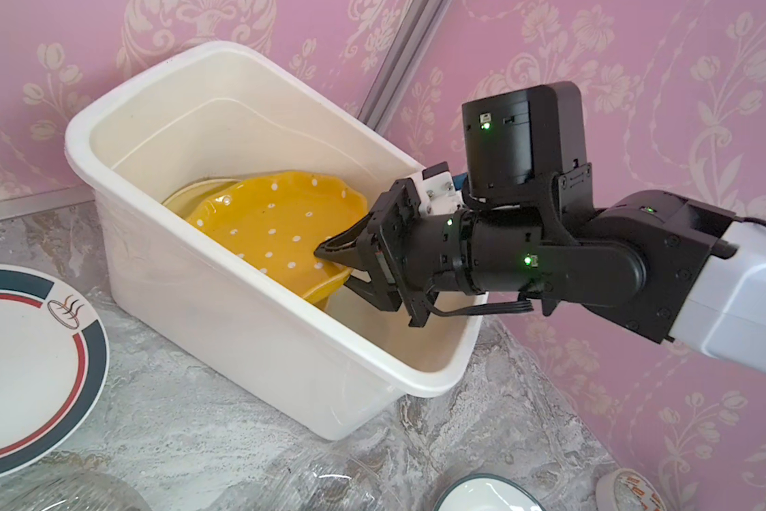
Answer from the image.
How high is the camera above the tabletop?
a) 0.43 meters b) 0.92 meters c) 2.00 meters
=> a) 0.43 meters
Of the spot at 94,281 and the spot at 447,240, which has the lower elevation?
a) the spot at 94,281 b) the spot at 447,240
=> a) the spot at 94,281
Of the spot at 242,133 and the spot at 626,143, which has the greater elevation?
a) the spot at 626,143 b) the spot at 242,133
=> a) the spot at 626,143
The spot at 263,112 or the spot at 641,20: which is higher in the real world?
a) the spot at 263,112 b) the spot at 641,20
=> b) the spot at 641,20
